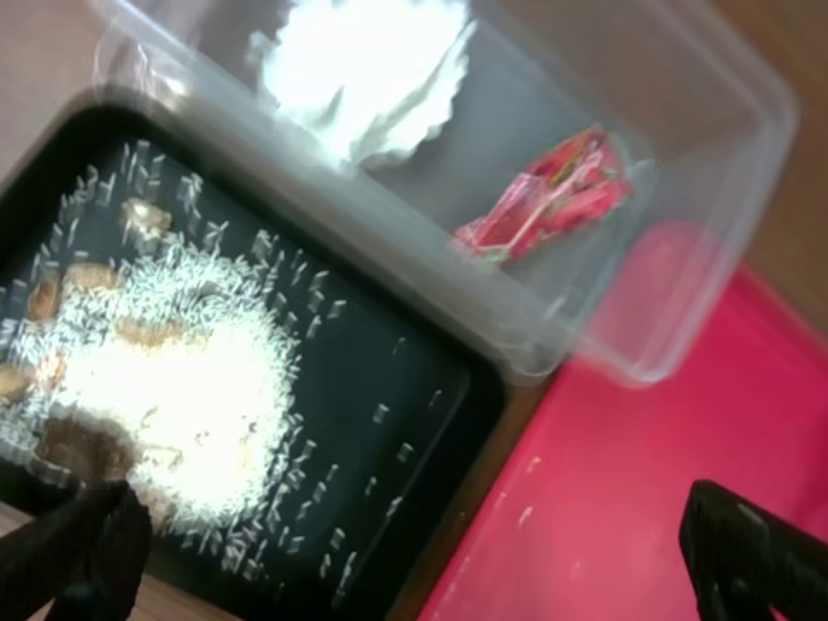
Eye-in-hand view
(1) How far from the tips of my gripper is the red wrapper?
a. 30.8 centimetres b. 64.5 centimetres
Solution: a. 30.8 centimetres
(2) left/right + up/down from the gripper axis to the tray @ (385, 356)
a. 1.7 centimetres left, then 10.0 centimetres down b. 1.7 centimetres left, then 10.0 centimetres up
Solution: a. 1.7 centimetres left, then 10.0 centimetres down
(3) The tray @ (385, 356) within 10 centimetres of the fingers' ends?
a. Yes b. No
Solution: b. No
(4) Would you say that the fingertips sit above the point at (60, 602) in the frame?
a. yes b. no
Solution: a. yes
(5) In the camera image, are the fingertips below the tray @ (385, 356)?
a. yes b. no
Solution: a. yes
